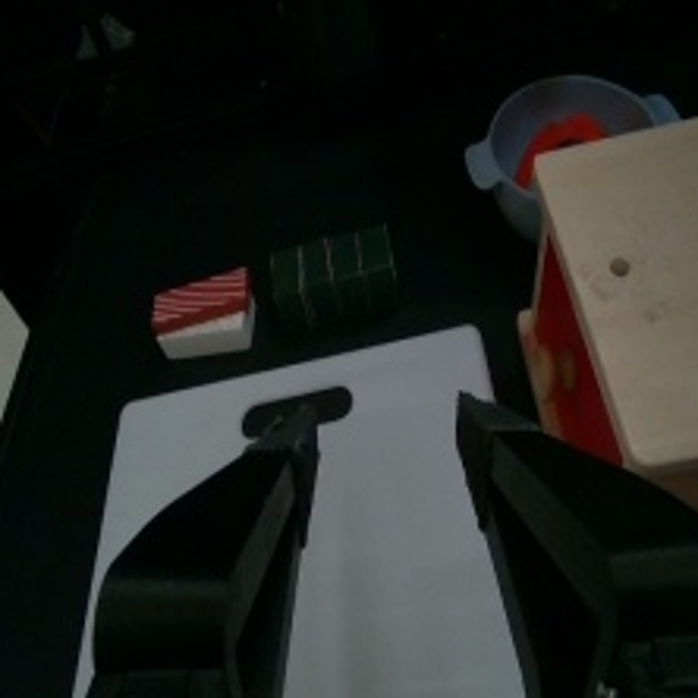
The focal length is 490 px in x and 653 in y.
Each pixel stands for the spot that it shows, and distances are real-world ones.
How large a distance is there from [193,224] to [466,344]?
0.850ft

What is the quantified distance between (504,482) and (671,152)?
19.4 cm

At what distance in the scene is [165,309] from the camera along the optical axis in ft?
1.15

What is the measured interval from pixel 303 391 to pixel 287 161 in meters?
0.20

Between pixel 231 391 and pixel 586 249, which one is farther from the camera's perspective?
pixel 231 391

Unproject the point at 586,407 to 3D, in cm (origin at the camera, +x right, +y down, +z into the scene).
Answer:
(10.9, 2.0, 22.2)

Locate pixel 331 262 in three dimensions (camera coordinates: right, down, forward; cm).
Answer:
(-1.1, -4.3, 33.2)

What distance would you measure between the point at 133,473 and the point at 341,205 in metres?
0.22

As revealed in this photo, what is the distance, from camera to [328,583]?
27.1 centimetres

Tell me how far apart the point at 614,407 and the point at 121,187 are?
1.543 feet

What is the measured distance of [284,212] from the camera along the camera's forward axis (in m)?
0.42

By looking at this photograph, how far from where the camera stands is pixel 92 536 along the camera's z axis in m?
0.32

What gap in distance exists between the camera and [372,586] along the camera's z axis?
0.877 ft

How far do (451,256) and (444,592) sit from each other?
18.6cm

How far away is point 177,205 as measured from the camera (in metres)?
0.46

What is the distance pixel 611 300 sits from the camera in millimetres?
198

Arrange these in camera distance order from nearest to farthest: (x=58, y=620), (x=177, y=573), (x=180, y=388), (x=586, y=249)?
(x=177, y=573) < (x=586, y=249) < (x=58, y=620) < (x=180, y=388)

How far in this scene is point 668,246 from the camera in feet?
0.68

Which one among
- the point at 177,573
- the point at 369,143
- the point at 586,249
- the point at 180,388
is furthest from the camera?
the point at 369,143

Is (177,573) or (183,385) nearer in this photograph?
(177,573)

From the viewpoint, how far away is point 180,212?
0.46 meters

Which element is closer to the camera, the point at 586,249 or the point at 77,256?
the point at 586,249

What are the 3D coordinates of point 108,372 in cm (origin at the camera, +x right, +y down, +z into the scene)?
(-18.5, 1.4, 38.0)
